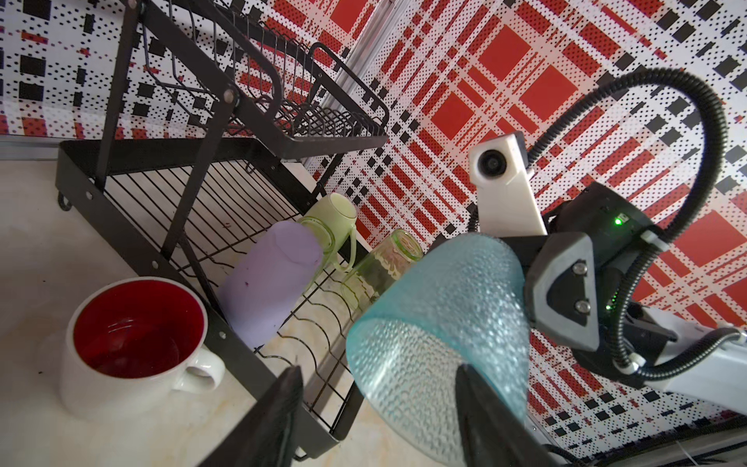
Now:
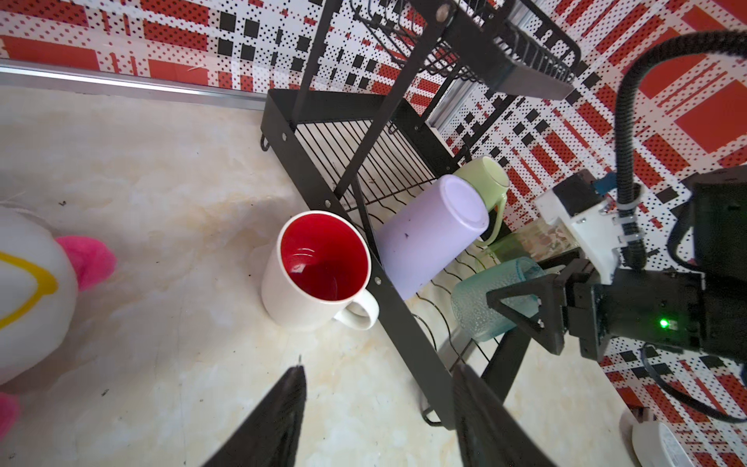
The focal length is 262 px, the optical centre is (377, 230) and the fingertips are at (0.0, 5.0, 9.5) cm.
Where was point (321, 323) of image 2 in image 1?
[156, 400]
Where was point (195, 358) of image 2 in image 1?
out of view
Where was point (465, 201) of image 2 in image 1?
[297, 246]
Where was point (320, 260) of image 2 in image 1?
[149, 328]
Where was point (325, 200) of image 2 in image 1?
[151, 261]
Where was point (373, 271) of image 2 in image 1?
[212, 328]
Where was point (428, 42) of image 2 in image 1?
[224, 116]
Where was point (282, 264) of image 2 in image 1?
[75, 353]
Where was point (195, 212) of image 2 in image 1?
out of view
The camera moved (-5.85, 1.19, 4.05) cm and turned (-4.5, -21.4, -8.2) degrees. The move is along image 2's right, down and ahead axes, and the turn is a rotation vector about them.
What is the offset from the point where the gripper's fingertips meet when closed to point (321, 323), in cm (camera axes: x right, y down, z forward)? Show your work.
Same point in image 1: (156, 400)
Lens distortion: small
Without the rotation = (156, 400) rotated by (4.5, 21.4, 8.2) degrees = (278, 323)
Shift in x = 278 - 321 = -43 px
Pixels from centre = 278 - 377 = -99 px
Depth = (focal length · move right - pixels from centre · move ahead) / shift = (262 · (-5.85) - (-99) · 4.05) / (-43) = (-1532.7 - (-400.95)) / (-43) = -1131.75 / (-43) = 26.3 cm
Right of the camera ≈ -5.6 cm
Down from the camera ≈ 8.7 cm
From the fingertips = (right, down, depth) - fingertips = (-5.6, 8.7, 26.3) - (0.0, 5.0, 9.5) = (-5.6, 3.7, 16.8) cm
Between the fingers? no
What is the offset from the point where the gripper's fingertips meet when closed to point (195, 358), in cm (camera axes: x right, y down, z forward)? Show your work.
Same point in image 1: out of view, so can't triangulate
Depth by eye ≈ 21.1 cm
Right of the camera ≈ -14.7 cm
Down from the camera ≈ 9.6 cm
From the fingertips = (right, down, depth) - fingertips = (-14.7, 9.6, 21.1) - (0.0, 5.0, 9.5) = (-14.7, 4.6, 11.6) cm
Between the fingers? no
